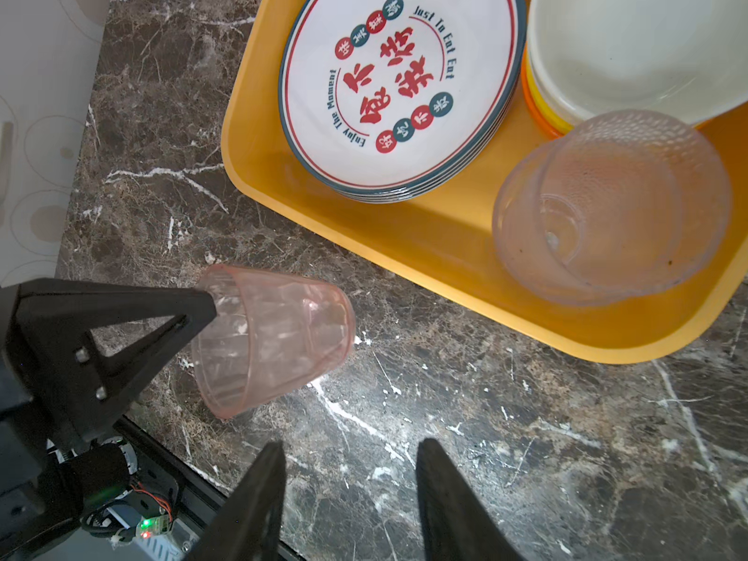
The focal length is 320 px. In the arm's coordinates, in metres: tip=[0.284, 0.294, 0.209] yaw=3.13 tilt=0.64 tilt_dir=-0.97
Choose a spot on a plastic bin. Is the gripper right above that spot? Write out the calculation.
Plastic bin: at (428, 236)
Where the gripper would land: (436, 349)
Gap right in the image ≈ -0.005 m
Gap up in the image ≈ 0.093 m
Image right, in the arm's axes = (cos(yaw), sin(yaw)) = (cos(3.13), sin(3.13)) = (-1.000, 0.012)
Image up, in the arm's axes = (-sin(yaw), cos(yaw)) = (-0.012, -1.000)
Move = gap right × image right + gap up × image up = -0.005 × (-1.000, 0.012) + 0.093 × (-0.012, -1.000) = (0.004, -0.093) m
Goal = tip + move = (0.284, 0.294) + (0.004, -0.093) = (0.288, 0.201) m
Distance to move = √(0.004² + (-0.093)²) = 0.093 m
Lined up (within 0.02 m)? 0.093 ≥ 0.02, so no
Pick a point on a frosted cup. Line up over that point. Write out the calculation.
Frosted cup: at (278, 337)
Where the gripper would land: (436, 349)
Gap right in the image ≈ -0.061 m
Gap up in the image ≈ 0.024 m
Image right, in the arm's axes = (cos(yaw), sin(yaw)) = (cos(3.13), sin(3.13)) = (-1.000, 0.012)
Image up, in the arm's axes = (-sin(yaw), cos(yaw)) = (-0.012, -1.000)
Move = gap right × image right + gap up × image up = -0.061 × (-1.000, 0.012) + 0.024 × (-0.012, -1.000) = (0.061, -0.025) m
Goal = tip + move = (0.284, 0.294) + (0.061, -0.025) = (0.345, 0.269) m
Distance to move = √(0.061² + (-0.025)²) = 0.066 m
Already lined up (within 0.02 m)? 0.066 ≥ 0.02, so no
